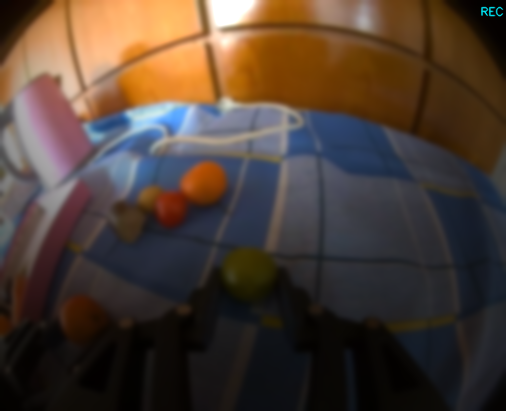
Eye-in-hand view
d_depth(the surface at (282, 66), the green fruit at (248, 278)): 14 cm.
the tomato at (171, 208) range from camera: 15 cm.
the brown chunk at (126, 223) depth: 14 cm.
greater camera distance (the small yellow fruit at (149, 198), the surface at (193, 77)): The surface at (193, 77).
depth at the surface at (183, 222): 16 cm.
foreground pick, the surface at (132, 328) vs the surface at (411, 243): The surface at (132, 328).
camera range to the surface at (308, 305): 8 cm.
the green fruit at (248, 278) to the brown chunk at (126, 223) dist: 11 cm.
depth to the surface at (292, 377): 8 cm.
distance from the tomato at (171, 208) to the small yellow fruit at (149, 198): 3 cm.
